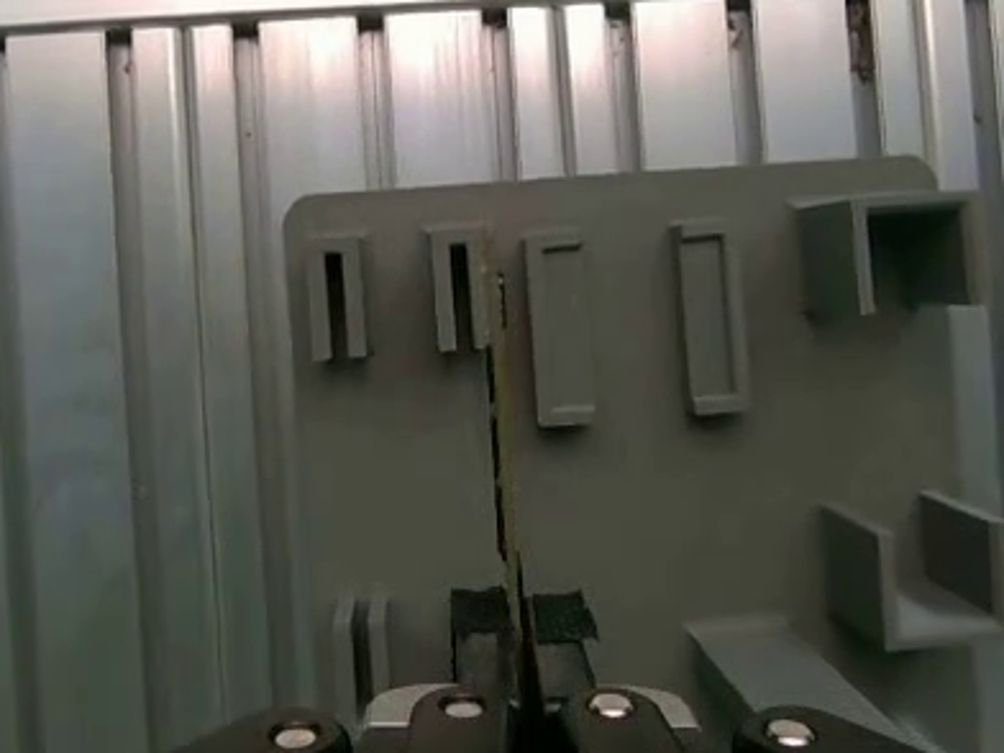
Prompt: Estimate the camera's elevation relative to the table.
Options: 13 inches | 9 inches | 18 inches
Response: 13 inches

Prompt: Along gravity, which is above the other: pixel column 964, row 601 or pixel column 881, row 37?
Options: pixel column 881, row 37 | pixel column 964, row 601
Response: pixel column 964, row 601

